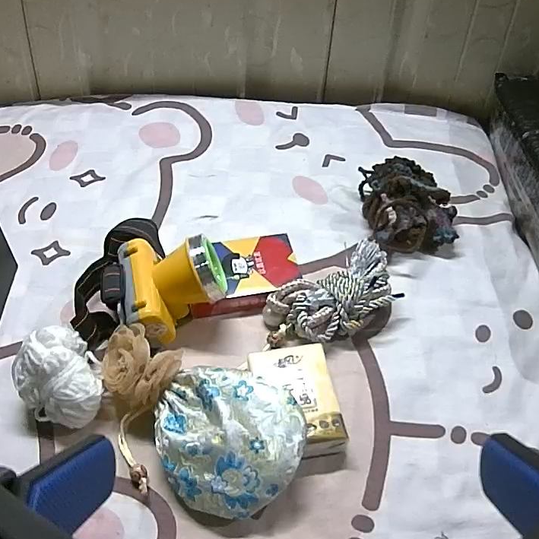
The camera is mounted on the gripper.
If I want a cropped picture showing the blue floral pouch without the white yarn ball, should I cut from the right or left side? Left.
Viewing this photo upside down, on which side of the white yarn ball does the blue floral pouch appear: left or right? Left.
